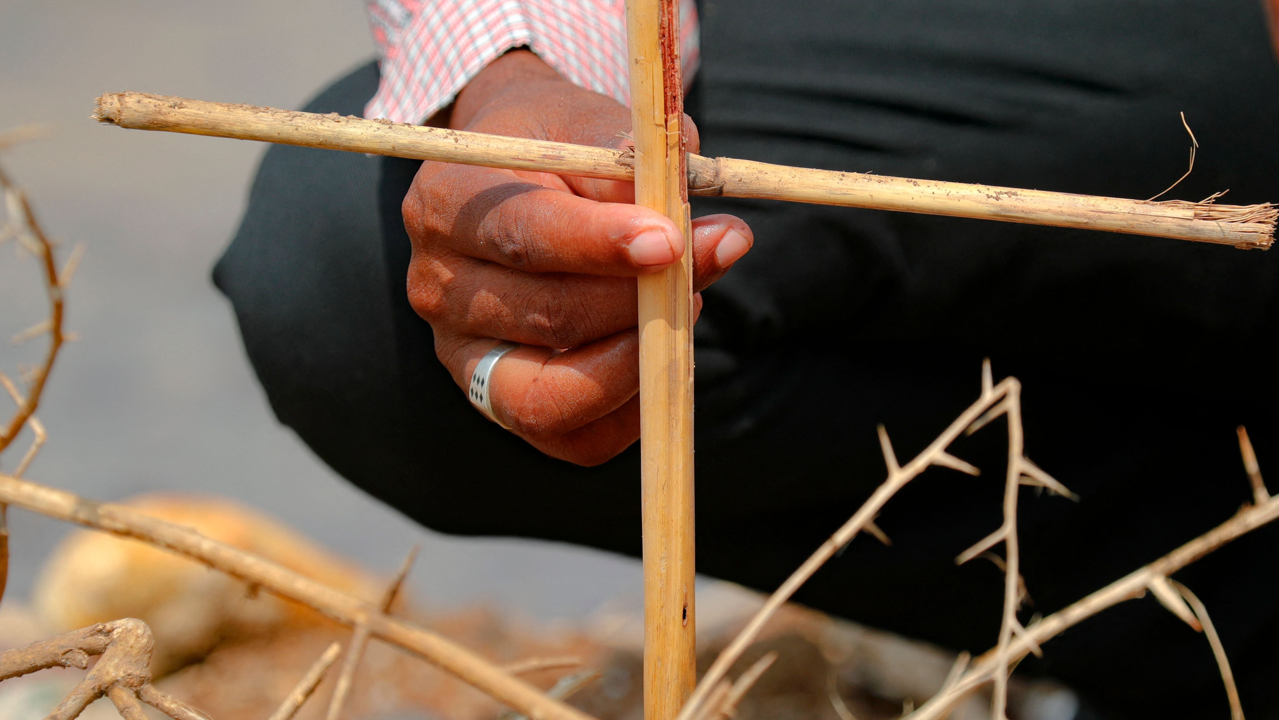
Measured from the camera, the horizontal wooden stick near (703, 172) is 36.7cm away.
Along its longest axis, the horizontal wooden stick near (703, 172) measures 26.0cm.
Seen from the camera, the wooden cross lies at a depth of 36.6cm.
